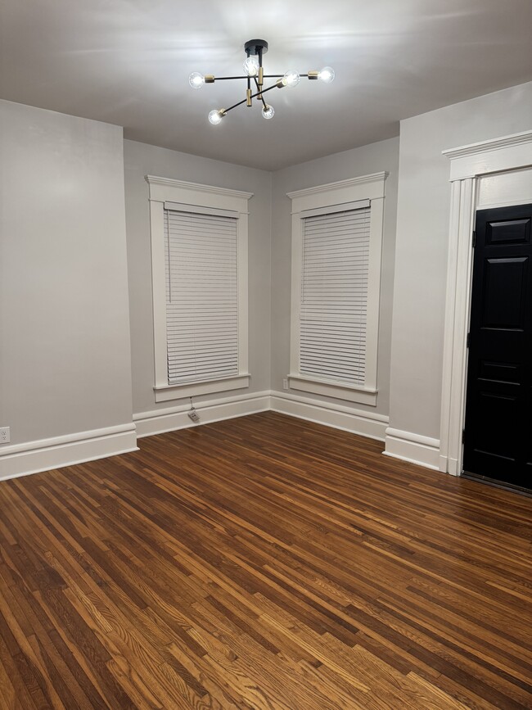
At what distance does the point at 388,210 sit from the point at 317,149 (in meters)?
1.00

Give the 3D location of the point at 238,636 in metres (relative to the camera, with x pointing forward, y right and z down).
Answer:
(2.05, -0.12, 1.23)

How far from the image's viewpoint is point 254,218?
5.76 meters

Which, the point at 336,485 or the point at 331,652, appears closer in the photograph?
the point at 331,652

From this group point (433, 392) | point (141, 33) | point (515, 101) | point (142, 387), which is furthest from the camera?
point (142, 387)

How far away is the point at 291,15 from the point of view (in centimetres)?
252

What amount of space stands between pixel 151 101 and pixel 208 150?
1.32 meters

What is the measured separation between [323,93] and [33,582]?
144 inches

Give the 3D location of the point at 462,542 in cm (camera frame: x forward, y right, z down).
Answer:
(286, 119, 113)

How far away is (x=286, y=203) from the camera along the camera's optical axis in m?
5.72

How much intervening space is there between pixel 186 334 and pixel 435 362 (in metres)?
2.63

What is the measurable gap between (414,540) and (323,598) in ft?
2.73

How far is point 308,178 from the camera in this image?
17.7 feet

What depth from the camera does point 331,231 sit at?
521 cm

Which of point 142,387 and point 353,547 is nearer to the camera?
point 353,547

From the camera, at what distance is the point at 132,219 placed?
469cm

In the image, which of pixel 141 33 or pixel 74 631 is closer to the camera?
pixel 74 631

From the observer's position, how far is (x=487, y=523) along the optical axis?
3086mm

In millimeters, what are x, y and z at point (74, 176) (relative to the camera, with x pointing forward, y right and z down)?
(4000, -1619, -1512)

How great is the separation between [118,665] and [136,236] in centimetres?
381

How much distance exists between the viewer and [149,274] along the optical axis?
4855 millimetres

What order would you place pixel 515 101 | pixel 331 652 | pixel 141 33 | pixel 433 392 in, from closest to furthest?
pixel 331 652 < pixel 141 33 < pixel 515 101 < pixel 433 392

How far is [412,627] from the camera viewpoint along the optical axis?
2.12 meters
